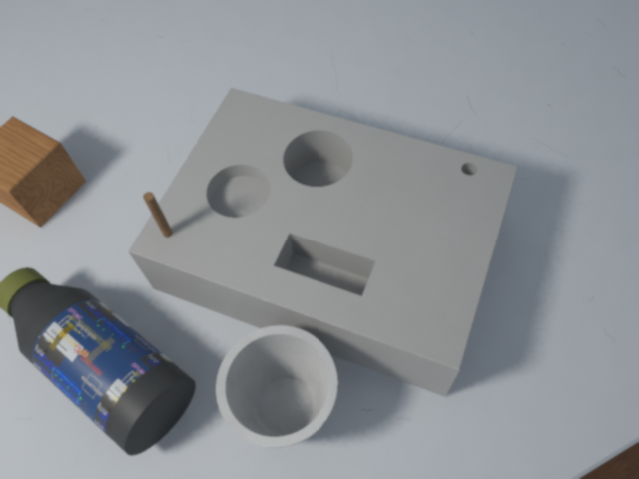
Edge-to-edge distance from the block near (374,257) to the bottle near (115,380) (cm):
3 centimeters
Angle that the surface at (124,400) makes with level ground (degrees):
14°
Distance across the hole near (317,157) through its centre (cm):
5 centimeters
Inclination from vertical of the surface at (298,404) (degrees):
90°
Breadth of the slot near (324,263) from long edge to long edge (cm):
2 centimeters
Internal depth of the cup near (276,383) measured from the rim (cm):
5 centimeters
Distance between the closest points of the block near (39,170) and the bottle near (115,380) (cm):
5 centimeters
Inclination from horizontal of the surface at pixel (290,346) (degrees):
78°
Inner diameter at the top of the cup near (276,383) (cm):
5 centimeters
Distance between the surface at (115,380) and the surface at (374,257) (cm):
16 centimeters
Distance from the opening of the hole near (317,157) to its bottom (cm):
3 centimeters
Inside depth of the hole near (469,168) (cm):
1 centimeter
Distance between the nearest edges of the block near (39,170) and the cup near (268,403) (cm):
19 centimeters
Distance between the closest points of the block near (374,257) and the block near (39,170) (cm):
9 centimeters
